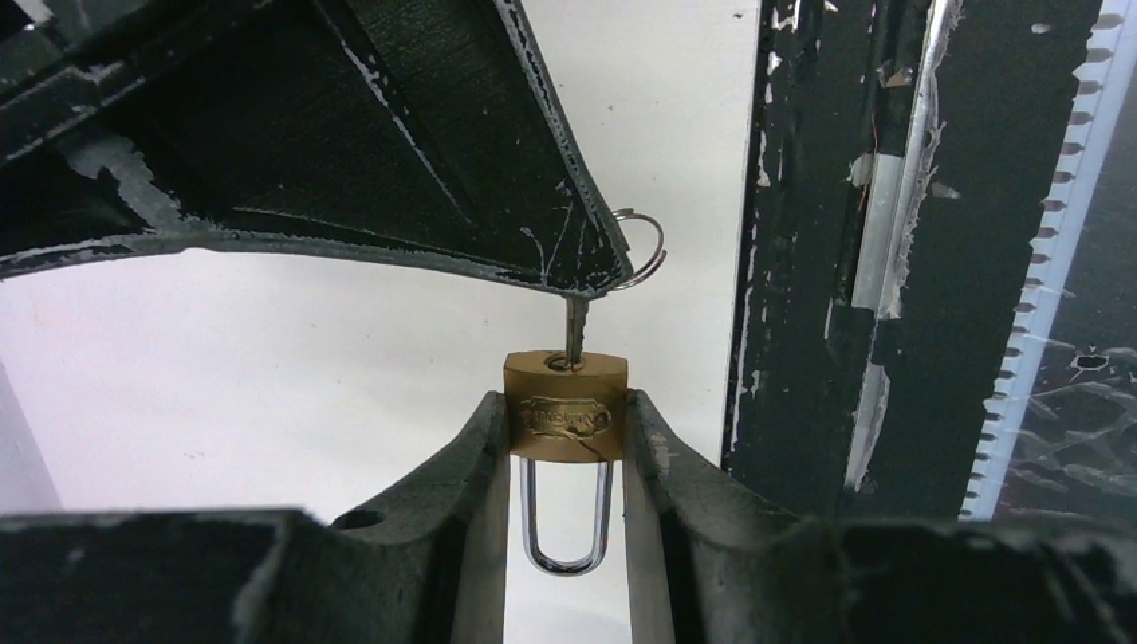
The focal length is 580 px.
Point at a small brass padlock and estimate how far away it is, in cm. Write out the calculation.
Location: (566, 399)
Endpoints: (561, 462), (566, 360)
Span in pixels = √((566 - 561)² + (462 - 360)²) = 102 px
True span ≈ 2.5 cm
Distance from the camera = focal length × true span / span in pixels = 580 × 2.5 / 102 = 14.2 cm
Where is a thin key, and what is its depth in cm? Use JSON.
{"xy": [570, 348], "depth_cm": 14.0}
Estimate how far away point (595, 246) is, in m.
0.119
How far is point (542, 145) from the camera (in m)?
0.104
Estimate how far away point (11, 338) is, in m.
0.552
